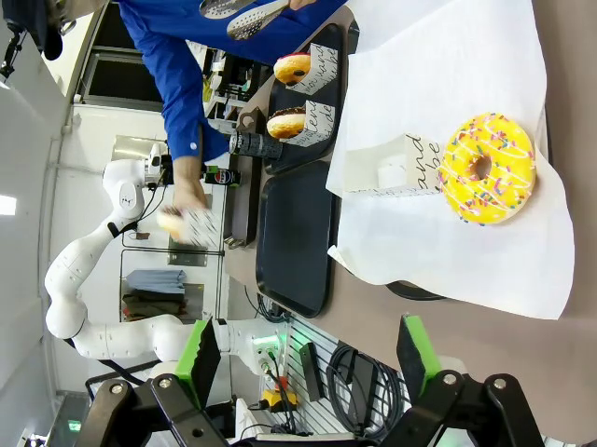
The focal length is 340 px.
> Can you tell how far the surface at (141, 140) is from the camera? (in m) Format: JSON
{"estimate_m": 3.671}
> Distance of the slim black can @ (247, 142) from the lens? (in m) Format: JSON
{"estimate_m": 0.687}
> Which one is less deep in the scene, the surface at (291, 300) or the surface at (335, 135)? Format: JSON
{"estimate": "surface at (335, 135)"}
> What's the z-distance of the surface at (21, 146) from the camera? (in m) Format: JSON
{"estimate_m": 2.358}
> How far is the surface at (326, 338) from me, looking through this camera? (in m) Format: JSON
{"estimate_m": 0.792}
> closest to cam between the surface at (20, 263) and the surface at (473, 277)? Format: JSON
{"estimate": "surface at (473, 277)"}
